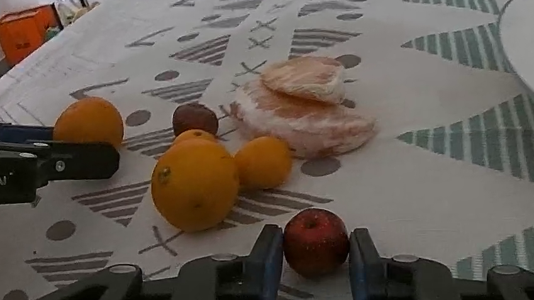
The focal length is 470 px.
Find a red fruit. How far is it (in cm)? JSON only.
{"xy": [314, 236], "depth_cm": 13.1}
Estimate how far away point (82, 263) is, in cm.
18.8
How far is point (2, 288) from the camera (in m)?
0.178
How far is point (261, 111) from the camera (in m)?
0.234
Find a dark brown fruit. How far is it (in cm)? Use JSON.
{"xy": [192, 116], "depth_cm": 23.9}
